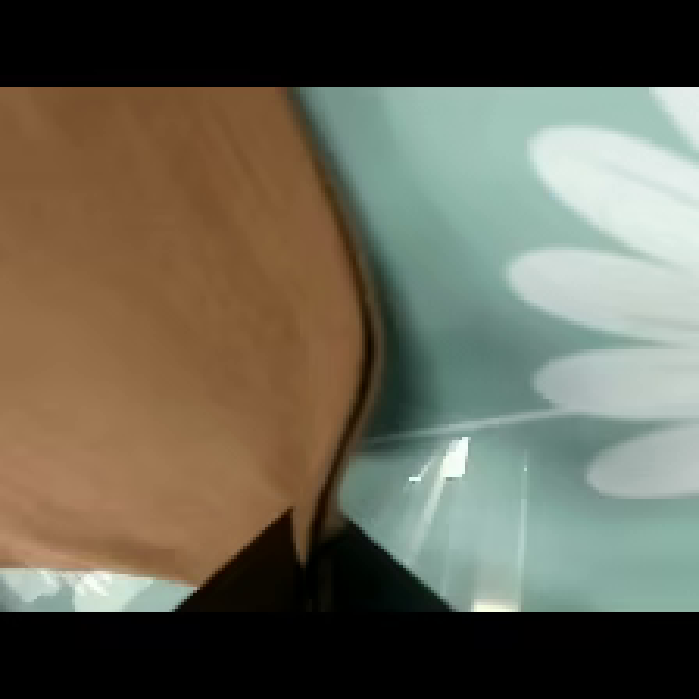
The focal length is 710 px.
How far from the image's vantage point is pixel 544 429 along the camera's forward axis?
0.153m

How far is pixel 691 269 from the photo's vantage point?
117 millimetres

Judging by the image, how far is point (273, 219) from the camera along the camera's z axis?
152 millimetres

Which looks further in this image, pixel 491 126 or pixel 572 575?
pixel 572 575

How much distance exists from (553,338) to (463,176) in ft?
0.118

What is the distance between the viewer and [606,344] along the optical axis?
0.435 feet

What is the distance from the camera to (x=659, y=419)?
136 millimetres

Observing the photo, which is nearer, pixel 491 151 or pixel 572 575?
pixel 491 151

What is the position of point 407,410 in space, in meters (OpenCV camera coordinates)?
(0.024, 0.005, 0.169)

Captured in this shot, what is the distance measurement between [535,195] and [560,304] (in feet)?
0.071

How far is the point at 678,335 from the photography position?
0.408ft

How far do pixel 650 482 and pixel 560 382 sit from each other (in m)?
0.028

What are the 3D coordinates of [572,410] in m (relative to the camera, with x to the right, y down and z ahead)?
(0.055, 0.004, 0.146)

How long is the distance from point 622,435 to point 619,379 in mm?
14

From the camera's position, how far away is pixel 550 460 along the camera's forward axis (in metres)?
0.157

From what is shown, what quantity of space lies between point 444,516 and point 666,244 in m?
0.092

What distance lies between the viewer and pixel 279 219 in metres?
0.151

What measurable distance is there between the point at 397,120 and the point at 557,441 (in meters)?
0.074

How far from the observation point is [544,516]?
168 mm

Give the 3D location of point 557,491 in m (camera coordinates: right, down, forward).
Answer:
(0.057, 0.023, 0.161)
